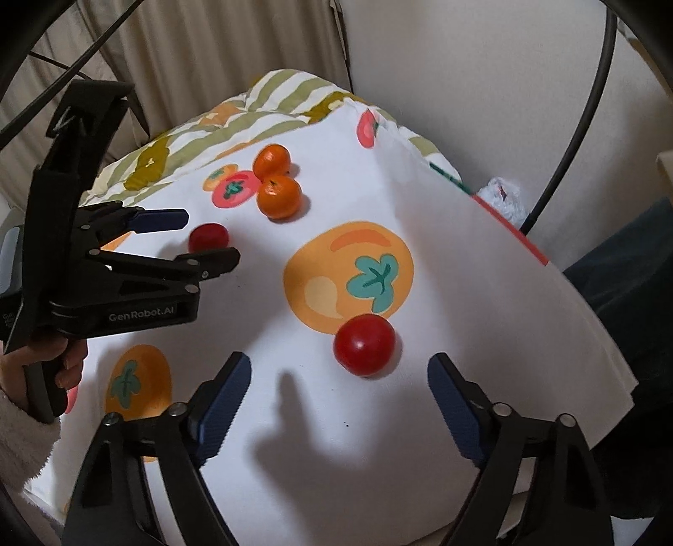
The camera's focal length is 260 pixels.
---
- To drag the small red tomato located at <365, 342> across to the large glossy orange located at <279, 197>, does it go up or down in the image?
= up
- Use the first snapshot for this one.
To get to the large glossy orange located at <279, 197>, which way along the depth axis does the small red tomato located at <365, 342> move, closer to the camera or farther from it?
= farther
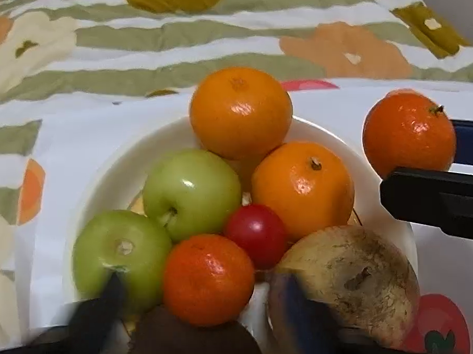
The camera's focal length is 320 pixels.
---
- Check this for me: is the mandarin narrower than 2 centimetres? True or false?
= False
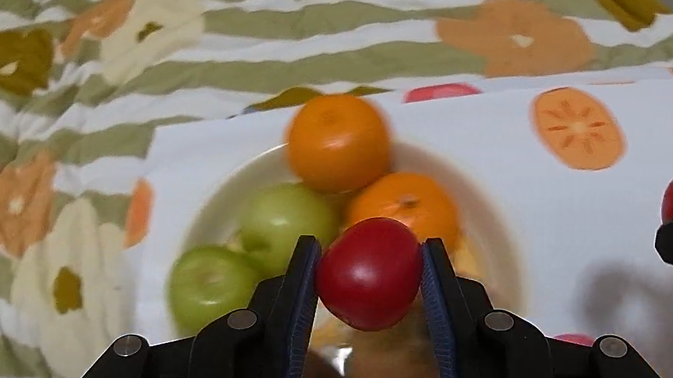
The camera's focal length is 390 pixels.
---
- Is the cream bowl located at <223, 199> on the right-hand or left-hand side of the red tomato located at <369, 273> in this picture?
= left
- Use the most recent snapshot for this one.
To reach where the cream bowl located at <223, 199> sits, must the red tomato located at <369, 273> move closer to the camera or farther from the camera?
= farther
